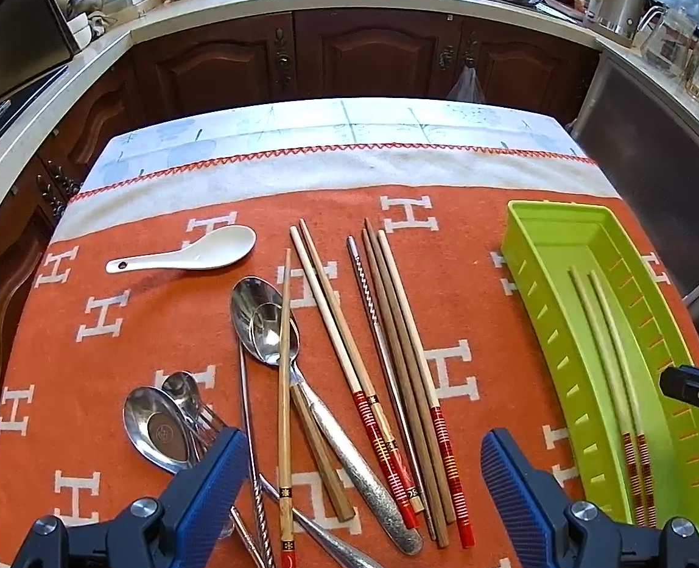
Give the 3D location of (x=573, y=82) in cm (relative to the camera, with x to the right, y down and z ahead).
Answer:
(58.1, -56.5, 76.6)

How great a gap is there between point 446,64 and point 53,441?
37.30 inches

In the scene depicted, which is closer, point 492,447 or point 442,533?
point 492,447

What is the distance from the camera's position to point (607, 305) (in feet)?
0.875

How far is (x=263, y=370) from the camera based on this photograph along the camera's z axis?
0.236 metres

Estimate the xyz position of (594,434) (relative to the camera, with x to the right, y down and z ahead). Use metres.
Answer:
(0.148, 0.085, 0.177)

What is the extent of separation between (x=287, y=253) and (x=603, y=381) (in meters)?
0.268

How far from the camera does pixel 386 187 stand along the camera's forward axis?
34.5cm

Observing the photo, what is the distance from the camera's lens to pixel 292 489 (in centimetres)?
19.2

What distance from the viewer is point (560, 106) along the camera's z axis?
0.835 m

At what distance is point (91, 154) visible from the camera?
516mm

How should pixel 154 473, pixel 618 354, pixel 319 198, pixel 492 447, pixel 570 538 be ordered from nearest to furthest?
1. pixel 570 538
2. pixel 492 447
3. pixel 154 473
4. pixel 618 354
5. pixel 319 198

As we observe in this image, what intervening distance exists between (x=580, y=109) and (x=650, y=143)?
271mm

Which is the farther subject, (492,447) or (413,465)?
(413,465)

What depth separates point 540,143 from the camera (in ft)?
1.419

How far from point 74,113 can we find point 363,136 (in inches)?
18.63

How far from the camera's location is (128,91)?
627 mm

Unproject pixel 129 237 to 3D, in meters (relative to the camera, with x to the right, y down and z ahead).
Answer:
(-0.207, -0.050, 0.312)

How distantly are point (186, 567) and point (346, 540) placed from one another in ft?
0.496

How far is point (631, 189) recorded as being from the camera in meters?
0.663

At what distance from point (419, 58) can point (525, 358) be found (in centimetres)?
75.9

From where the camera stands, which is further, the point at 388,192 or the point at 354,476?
the point at 388,192

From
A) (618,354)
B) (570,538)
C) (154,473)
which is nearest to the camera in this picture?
(570,538)
